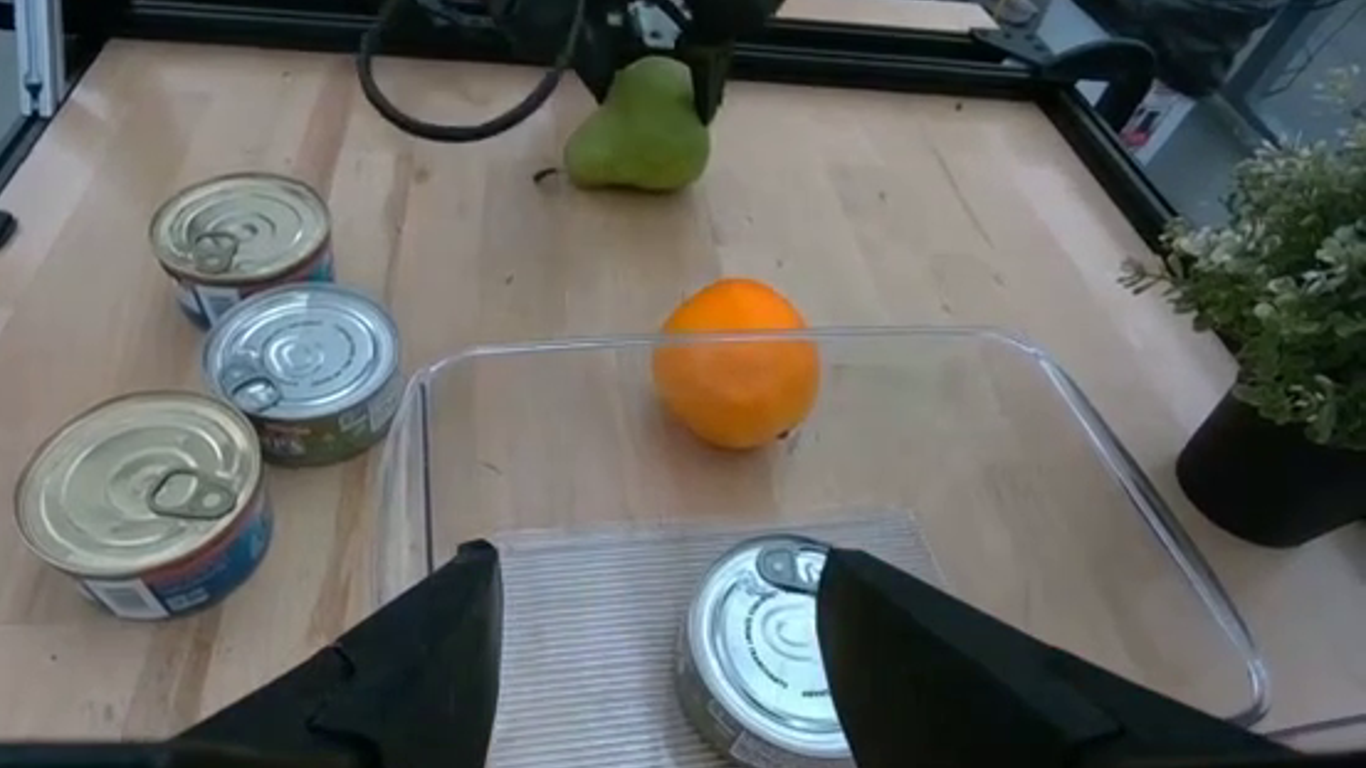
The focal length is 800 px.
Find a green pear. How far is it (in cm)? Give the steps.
Location: (638, 144)
Edge pixels: (634, 187), (643, 59)
Span in the image = √((643 - 634)² + (187 - 59)²) = 128 px
Physical span ≈ 7.2 cm
Distance from the camera = focal length · physical span / span in the image = 800 · 7.2 / 128 = 45.0 cm
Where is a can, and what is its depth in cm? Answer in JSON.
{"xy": [144, 519], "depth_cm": 28.3}
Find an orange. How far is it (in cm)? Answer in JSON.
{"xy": [737, 386], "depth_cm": 34.2}
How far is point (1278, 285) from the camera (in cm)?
28.4
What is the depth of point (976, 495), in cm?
37.7
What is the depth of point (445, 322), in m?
0.418
